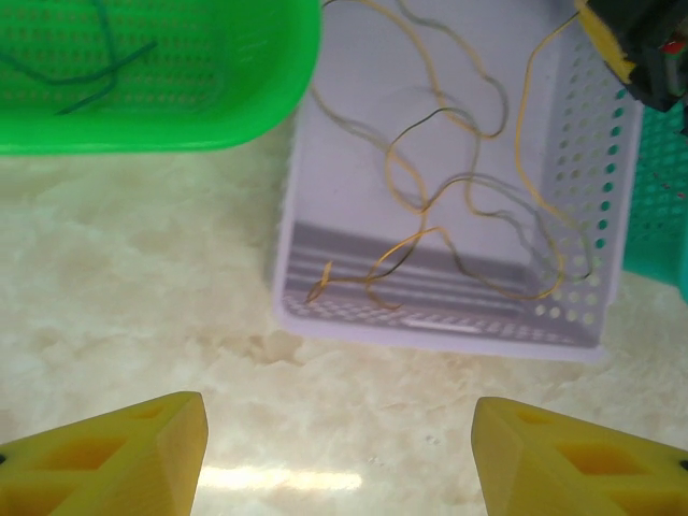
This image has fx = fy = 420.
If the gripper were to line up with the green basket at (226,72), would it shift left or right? left
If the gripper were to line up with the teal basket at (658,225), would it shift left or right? right
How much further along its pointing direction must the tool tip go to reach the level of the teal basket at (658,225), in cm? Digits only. 24.5
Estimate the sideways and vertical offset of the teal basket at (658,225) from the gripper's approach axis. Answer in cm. 25.4 to the right / 4.8 down
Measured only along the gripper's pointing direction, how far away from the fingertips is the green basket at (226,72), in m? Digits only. 0.239
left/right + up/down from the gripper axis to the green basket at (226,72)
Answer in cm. 7.7 to the left / 6.2 up
